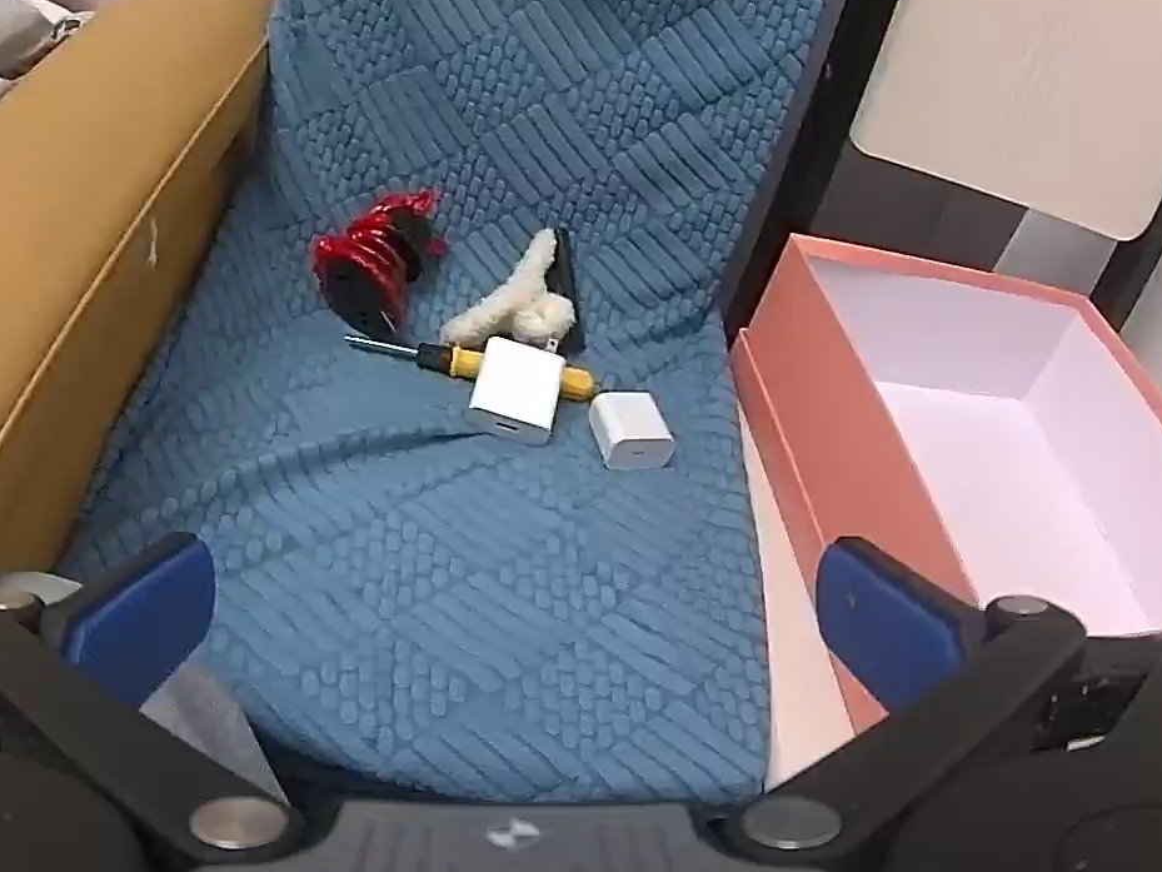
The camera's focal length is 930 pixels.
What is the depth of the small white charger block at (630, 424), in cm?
59.2
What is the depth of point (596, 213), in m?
0.668
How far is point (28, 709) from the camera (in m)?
0.071
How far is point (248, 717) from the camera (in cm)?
39.6
